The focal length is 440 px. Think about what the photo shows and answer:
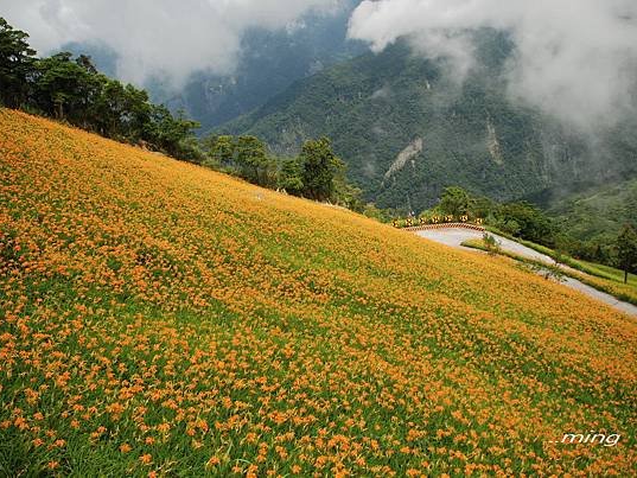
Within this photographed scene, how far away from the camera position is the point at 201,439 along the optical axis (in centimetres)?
611

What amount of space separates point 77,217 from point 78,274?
13.7 feet

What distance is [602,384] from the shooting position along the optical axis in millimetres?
12735

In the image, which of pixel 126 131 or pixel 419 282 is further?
pixel 126 131

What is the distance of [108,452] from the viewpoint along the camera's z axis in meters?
5.48

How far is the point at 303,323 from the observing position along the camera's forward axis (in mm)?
11646

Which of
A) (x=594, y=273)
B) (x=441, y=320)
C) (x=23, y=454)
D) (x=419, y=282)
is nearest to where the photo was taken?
(x=23, y=454)

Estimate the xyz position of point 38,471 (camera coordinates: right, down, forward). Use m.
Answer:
(-3.13, 2.60, 4.96)

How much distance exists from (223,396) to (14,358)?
317 cm

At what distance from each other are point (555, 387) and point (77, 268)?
43.0ft

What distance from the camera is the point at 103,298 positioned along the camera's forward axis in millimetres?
9921

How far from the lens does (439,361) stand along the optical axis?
38.7ft

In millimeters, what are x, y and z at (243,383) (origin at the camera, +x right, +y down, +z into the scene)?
(-1323, 2569, 7783)

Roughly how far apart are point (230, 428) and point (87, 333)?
11.4 ft

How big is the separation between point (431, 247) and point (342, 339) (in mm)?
20558

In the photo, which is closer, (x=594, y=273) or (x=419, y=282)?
(x=419, y=282)

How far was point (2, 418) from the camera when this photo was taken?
549 centimetres

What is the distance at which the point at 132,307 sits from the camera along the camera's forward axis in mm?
9795

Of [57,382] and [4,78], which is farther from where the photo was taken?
[4,78]

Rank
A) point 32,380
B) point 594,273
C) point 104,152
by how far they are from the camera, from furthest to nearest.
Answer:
point 594,273
point 104,152
point 32,380

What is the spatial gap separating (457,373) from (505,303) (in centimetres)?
970

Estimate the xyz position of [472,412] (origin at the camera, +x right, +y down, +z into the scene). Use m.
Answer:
(3.22, 3.61, 9.03)

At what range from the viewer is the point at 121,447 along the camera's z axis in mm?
5434
